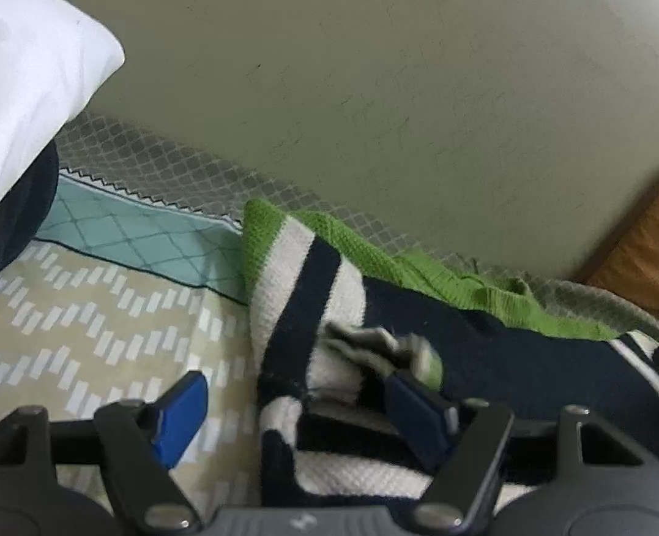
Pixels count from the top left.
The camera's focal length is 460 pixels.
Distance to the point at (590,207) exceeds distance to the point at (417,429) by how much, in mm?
291

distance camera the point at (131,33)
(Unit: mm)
317

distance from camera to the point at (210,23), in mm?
321

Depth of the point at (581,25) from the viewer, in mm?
318

